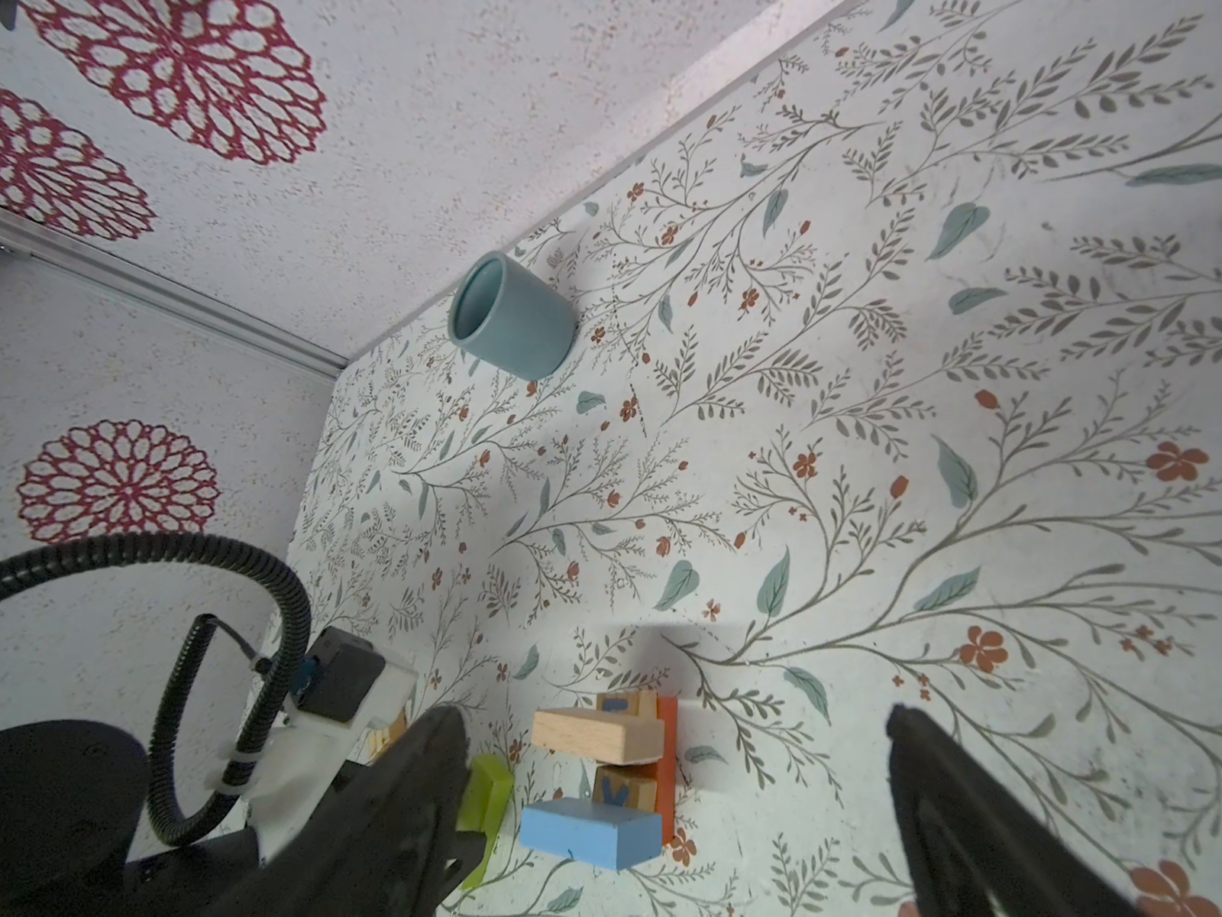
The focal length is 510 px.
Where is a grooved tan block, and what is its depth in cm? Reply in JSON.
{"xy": [608, 737], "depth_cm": 21.7}
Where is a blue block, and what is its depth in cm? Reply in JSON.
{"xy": [602, 835], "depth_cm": 20.5}
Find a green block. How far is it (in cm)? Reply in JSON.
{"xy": [491, 781], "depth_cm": 31.5}
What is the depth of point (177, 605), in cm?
65.0
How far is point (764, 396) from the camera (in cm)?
29.5
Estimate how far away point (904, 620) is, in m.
0.217
